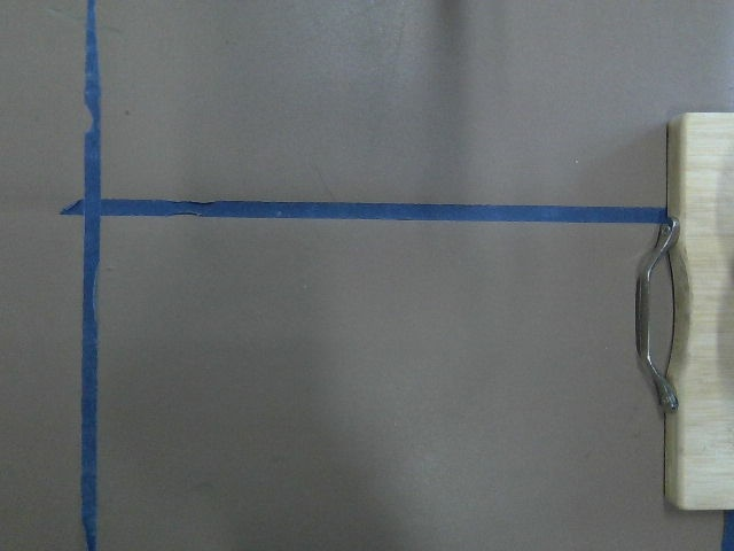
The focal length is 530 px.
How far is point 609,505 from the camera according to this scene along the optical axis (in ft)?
1.095

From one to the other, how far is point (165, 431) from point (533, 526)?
0.780 ft

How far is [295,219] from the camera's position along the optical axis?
0.327 metres

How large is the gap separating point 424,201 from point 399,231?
0.024m

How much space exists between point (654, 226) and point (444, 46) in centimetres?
17.2

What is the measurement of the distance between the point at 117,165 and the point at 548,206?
0.874 ft

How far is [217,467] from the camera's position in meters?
0.329

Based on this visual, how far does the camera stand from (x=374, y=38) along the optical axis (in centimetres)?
32.5

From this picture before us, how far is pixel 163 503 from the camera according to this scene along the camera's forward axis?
1.079 ft

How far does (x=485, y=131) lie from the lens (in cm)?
32.8

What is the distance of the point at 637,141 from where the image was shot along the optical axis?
0.330 m

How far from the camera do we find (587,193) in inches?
12.98

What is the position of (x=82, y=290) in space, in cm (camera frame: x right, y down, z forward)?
(-17.6, 1.1, 32.5)

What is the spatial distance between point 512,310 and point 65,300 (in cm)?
27.5

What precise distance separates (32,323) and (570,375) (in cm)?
33.4

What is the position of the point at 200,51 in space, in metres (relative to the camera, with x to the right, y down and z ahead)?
(-0.103, -0.136, 0.323)

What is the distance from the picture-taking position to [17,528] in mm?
327

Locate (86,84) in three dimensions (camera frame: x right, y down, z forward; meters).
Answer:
(-0.172, -0.115, 0.322)
